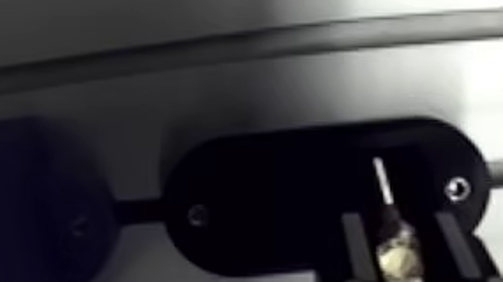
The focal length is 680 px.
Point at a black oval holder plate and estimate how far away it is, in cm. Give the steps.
Location: (262, 185)
Edge pixels: (165, 213), (488, 180)
Span in pixels = sqrt((488 - 165)^2 + (213 - 180)^2) = 325 px
Physical span ≈ 10.2 cm
Distance = focal length * physical span / span in pixels = 680 * 10.2 / 325 = 21.3 cm
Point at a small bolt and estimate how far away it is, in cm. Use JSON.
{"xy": [456, 185], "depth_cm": 20.6}
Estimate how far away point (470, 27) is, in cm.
20.9
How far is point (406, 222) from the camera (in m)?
0.179
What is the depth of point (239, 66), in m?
0.208
